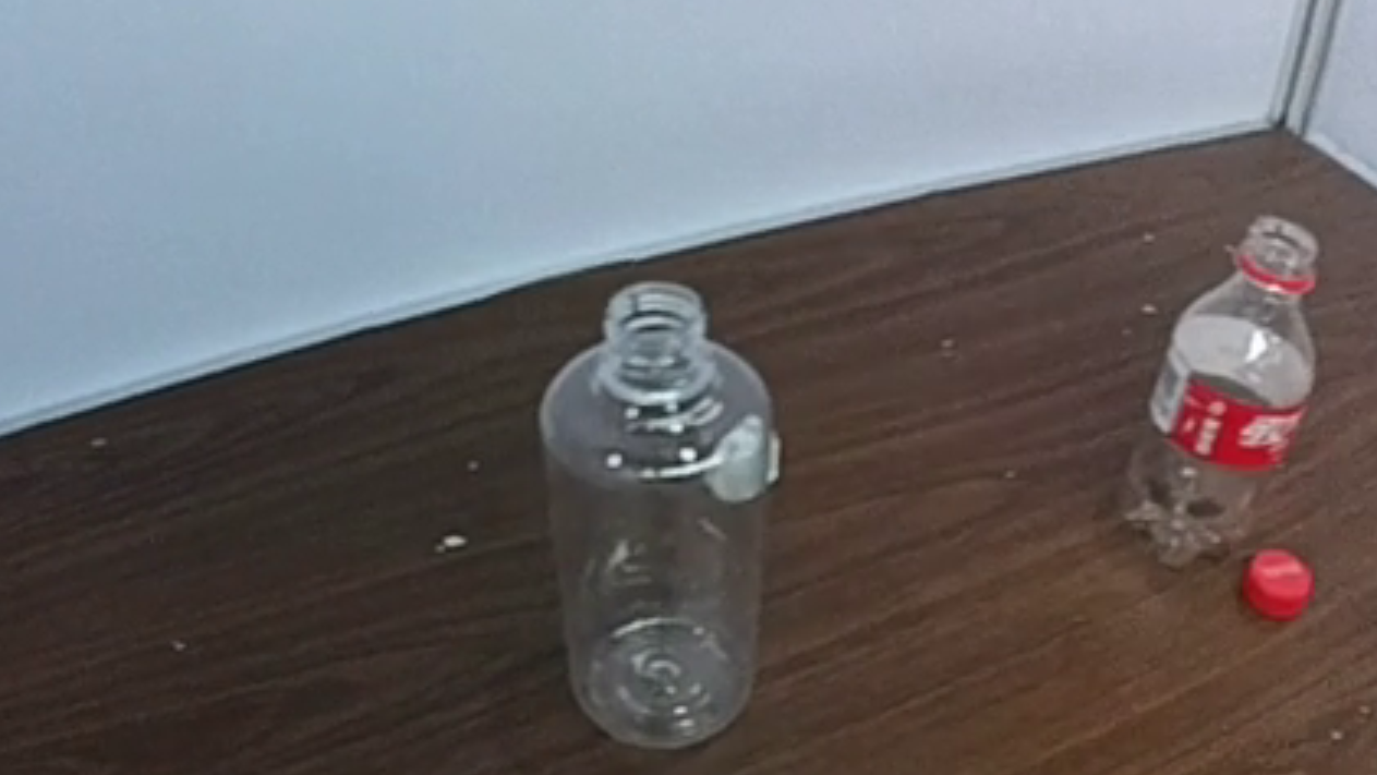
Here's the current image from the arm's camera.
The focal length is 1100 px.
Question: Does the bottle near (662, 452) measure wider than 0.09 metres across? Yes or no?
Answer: no

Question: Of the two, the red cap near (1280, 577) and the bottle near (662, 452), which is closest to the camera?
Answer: bottle

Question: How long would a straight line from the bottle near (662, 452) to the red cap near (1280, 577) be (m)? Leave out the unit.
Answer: 0.302

